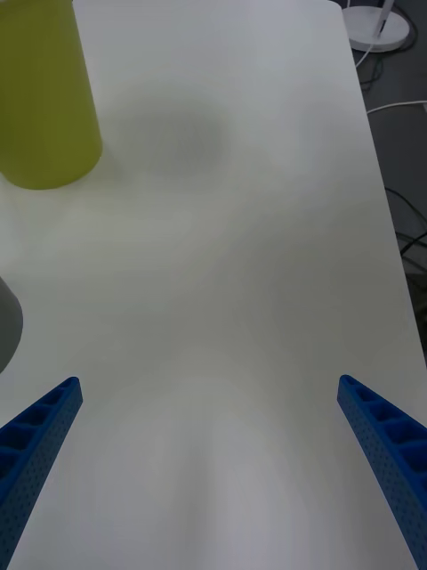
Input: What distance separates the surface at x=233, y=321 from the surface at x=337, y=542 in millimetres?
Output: 223 millimeters
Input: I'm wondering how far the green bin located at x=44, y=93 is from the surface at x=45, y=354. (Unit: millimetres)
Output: 285 millimeters
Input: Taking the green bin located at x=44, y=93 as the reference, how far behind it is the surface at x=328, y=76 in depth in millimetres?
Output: 244 millimeters
